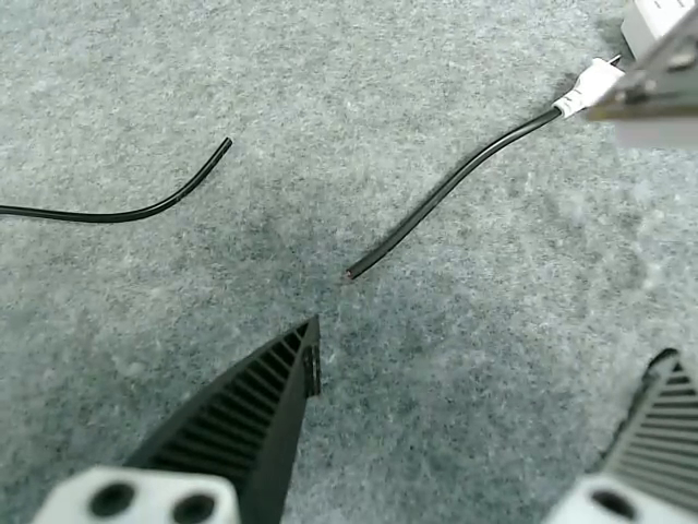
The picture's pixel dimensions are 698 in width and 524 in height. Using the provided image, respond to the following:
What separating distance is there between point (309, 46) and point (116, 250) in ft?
0.509

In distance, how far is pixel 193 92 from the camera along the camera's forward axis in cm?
27.0

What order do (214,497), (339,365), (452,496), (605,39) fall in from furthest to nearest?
(605,39) → (339,365) → (452,496) → (214,497)

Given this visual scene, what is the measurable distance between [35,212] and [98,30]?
13.6 centimetres

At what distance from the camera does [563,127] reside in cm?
24.1

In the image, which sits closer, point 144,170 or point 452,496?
point 452,496

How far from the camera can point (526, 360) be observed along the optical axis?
7.39 inches

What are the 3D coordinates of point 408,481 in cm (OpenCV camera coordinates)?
(2.1, 7.6, 17.2)

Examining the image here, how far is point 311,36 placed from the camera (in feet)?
0.940

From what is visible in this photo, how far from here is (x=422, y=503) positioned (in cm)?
16.9

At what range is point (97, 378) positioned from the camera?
0.641 ft

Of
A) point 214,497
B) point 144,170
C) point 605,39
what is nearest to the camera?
point 214,497

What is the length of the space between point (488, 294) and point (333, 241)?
0.070 meters

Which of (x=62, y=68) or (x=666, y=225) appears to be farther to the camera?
(x=62, y=68)

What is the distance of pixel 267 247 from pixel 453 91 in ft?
0.421

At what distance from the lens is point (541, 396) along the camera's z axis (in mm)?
182

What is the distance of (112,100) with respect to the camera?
0.888 ft

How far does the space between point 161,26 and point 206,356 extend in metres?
0.215

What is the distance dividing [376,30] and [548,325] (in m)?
0.194

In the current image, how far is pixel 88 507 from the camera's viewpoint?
0.067 m

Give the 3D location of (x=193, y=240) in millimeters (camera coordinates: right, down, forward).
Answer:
(-70, -10, 224)

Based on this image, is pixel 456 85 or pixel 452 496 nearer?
pixel 452 496

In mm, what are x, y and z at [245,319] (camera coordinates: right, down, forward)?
(-42, 24, 203)
